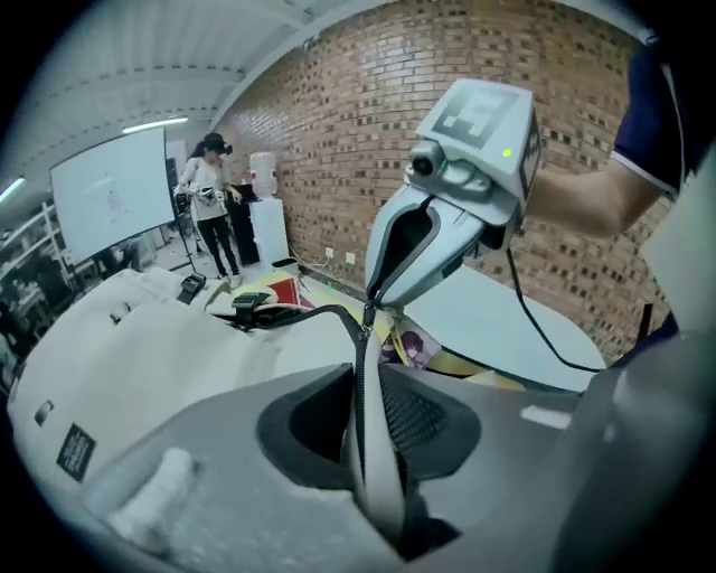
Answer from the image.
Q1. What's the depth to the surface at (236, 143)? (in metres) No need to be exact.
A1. Approximately 1.77 m.

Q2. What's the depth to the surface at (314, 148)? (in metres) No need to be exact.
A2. Approximately 1.16 m.

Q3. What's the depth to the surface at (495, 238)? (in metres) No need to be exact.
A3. Approximately 0.12 m.

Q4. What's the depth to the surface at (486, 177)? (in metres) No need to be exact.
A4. Approximately 0.09 m.

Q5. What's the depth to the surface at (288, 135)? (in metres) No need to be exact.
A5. Approximately 1.24 m.

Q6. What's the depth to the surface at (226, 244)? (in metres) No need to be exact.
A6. Approximately 1.48 m.

